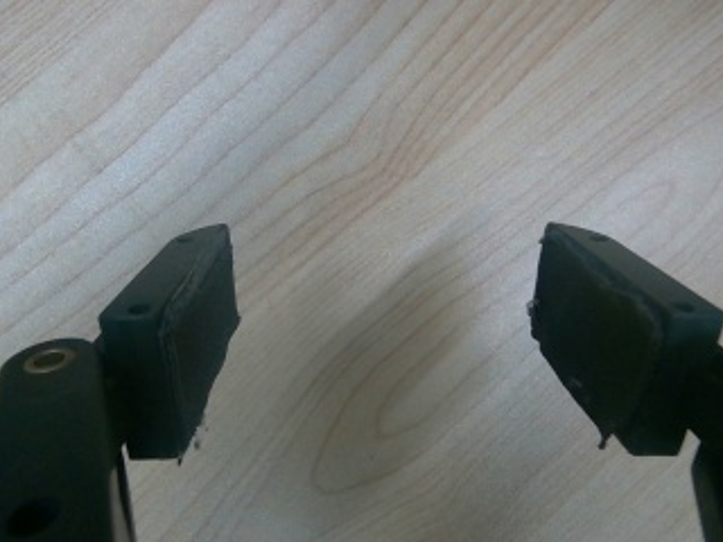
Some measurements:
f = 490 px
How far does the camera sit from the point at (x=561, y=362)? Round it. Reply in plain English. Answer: Along the camera's viewing axis, the point at (x=561, y=362) is 10 cm out.
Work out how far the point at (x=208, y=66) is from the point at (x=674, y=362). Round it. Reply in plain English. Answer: The straight-line distance between the point at (x=208, y=66) and the point at (x=674, y=362) is 13 cm.
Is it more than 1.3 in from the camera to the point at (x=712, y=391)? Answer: yes
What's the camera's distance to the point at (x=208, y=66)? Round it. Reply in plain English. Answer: The z-distance from the camera to the point at (x=208, y=66) is 13 cm.
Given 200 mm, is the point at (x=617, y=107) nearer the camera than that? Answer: yes
